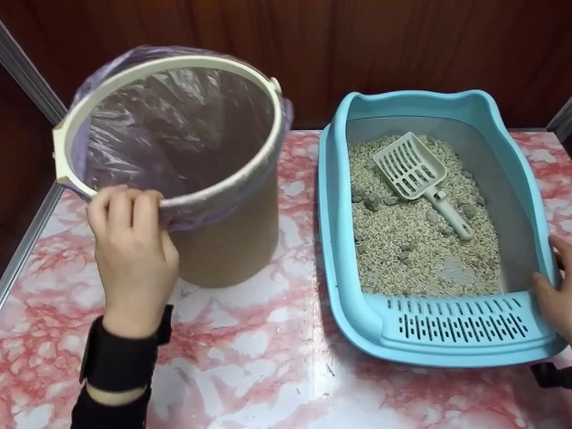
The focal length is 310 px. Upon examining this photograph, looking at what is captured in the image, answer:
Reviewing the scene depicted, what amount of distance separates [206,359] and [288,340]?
0.429 ft

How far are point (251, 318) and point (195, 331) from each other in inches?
3.67

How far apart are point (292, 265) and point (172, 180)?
24.9cm

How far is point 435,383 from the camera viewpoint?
1.497 ft

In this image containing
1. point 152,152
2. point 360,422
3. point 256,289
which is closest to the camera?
point 360,422

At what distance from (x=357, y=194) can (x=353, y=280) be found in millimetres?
221

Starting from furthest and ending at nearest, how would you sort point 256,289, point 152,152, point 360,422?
point 256,289 → point 152,152 → point 360,422

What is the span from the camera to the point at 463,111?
1.970 feet

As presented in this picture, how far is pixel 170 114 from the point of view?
0.468m

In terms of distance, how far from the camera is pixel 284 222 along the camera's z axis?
2.011 ft

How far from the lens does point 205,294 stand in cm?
54.2

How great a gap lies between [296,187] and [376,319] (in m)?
0.343

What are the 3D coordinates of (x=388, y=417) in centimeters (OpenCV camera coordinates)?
(14.3, 28.3, 43.4)

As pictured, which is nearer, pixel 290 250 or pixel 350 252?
pixel 350 252

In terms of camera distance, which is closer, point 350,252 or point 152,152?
point 350,252

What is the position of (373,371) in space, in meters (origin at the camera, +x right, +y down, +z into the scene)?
(0.132, 0.234, 0.467)

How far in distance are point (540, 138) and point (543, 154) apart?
0.049 metres

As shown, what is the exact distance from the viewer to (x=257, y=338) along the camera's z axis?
0.499 m

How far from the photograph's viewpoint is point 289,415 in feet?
1.444

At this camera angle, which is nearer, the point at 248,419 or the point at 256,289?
the point at 248,419

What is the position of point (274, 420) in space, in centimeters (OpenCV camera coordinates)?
(-1.6, 28.9, 43.8)

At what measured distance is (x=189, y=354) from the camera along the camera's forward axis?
19.27 inches

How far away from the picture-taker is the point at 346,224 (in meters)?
0.452
